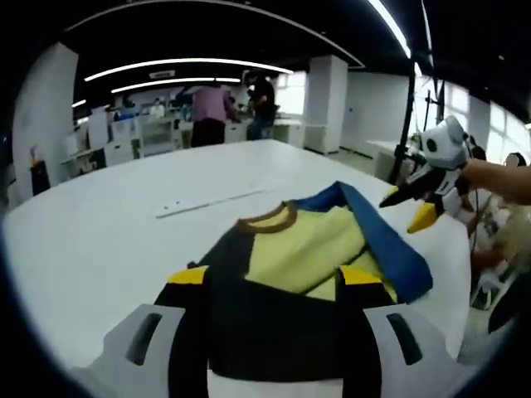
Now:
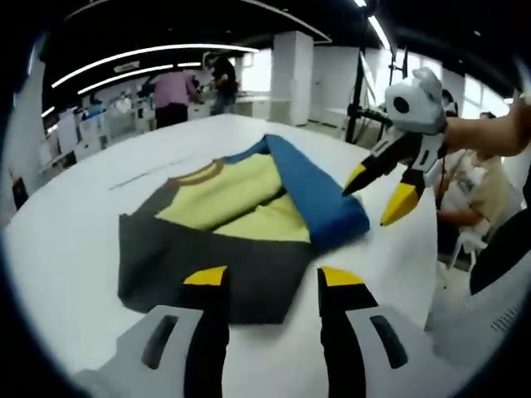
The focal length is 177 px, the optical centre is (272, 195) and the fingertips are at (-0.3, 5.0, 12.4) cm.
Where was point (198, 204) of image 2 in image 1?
[288, 263]
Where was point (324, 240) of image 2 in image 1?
[405, 299]
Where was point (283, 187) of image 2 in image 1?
[367, 246]
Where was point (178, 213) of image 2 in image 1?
[268, 274]
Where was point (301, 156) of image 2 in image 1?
[377, 211]
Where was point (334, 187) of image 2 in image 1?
[408, 248]
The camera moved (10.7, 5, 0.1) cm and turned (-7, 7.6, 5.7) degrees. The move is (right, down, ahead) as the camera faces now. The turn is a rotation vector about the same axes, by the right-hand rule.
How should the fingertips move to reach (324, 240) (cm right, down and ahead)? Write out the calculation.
In image 1: (405, 299)
Lens distortion: too large to triangulate
Estimated depth ≈ 19.0 cm
Right of the camera ≈ 6.0 cm
Down from the camera ≈ 5.2 cm
Offset = (right, down, depth) − fingertips = (6.0, 5.2, 19.0) − (-0.3, 5.0, 12.4) = (6.3, 0.2, 6.6) cm
Between the fingers? no
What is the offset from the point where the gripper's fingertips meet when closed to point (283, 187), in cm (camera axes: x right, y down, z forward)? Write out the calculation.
In image 1: (367, 246)
Lens distortion: too large to triangulate
Estimated depth ≈ 28.4 cm
Right of the camera = (x − centre x) × depth ÷ focal length = (283 − 272) × 28.4 ÷ 177 = 1.8 cm
Down from the camera = (y − centre y) × depth ÷ focal length = (187 − 195) × 28.4 ÷ 177 = -1.3 cm
Offset = (right, down, depth) − fingertips = (1.8, -1.3, 28.4) − (-0.3, 5.0, 12.4) = (2.1, -6.3, 16.0) cm
Between the fingers? no
